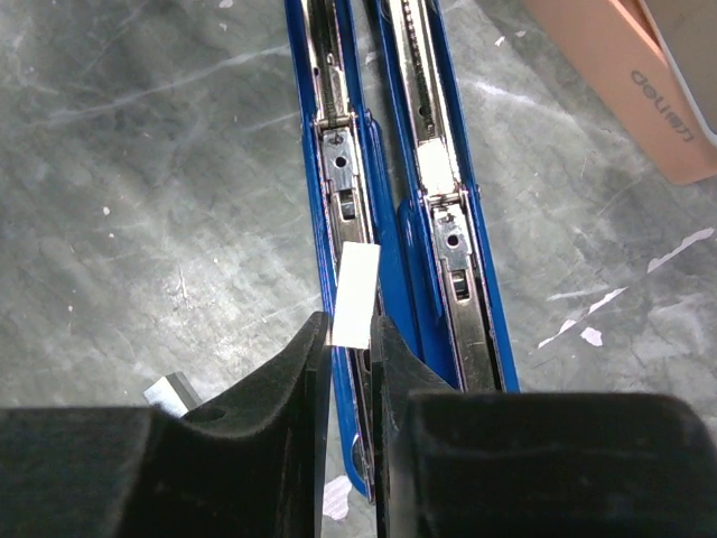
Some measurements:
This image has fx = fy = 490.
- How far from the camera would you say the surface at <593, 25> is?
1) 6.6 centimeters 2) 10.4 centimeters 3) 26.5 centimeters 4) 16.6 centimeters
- 4
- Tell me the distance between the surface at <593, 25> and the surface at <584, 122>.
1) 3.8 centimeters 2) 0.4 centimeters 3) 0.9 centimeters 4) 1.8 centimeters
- 1
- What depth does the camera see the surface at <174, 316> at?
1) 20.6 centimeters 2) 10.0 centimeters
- 1
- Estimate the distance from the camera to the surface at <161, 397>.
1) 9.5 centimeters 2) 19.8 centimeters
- 2
